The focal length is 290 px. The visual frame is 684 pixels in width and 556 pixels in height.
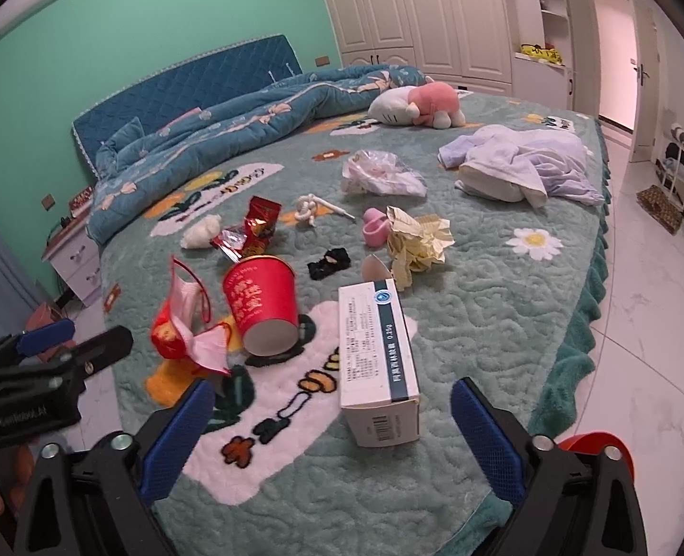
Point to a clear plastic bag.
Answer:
(379, 173)

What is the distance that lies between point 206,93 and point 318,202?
1.92 m

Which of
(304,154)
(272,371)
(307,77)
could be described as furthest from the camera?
(307,77)

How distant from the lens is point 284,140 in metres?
0.87

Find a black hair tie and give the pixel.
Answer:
[329, 263]

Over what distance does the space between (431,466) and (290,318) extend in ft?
0.53

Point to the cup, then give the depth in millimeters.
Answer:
[263, 301], 241 millimeters

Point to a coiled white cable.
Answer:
[311,209]

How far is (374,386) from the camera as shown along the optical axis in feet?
0.49

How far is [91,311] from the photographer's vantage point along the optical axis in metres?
1.28

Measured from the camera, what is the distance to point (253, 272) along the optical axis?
0.27 meters

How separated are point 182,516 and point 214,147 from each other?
0.89 meters

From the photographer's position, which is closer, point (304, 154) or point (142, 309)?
point (142, 309)

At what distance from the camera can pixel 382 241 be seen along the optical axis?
14.26 inches

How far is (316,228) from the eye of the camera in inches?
16.31

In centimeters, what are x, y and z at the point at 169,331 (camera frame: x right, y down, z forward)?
(-16.3, 4.9, 24.2)

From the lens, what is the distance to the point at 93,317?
1234mm

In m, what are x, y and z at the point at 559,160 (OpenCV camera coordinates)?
(0.357, -0.199, 0.355)

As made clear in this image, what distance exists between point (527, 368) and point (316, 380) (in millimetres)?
174

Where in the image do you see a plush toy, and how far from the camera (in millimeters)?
(417,101), 666 millimeters

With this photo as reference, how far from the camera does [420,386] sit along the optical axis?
0.21 m

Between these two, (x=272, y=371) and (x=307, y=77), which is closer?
(x=272, y=371)

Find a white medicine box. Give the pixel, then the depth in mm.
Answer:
(377, 358), 165 mm
